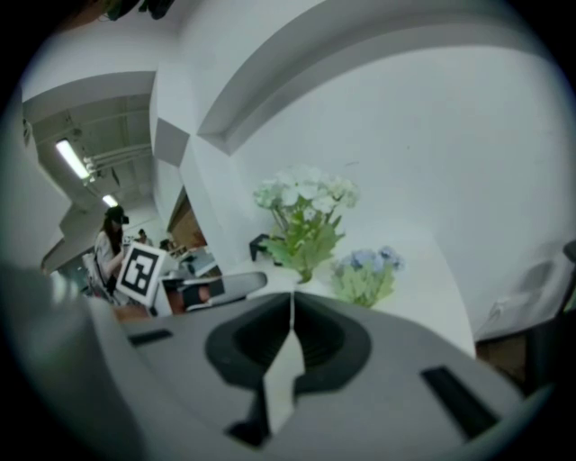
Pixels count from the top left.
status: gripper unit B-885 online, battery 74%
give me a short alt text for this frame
Gripper facing flowers on white table

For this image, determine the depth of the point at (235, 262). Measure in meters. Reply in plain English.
Somewhere near 0.694 m.

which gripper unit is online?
Gripper unit B-885 is online.

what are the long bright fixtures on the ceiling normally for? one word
Lighting

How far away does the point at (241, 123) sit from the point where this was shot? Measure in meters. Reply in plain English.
Around 0.565 m.

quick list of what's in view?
gripper, flowers, square marker, people, ceiling lights

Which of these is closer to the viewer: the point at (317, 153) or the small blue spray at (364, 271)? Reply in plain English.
The small blue spray at (364, 271), it seems.

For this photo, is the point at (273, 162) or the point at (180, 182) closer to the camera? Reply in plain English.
That's the point at (273, 162).

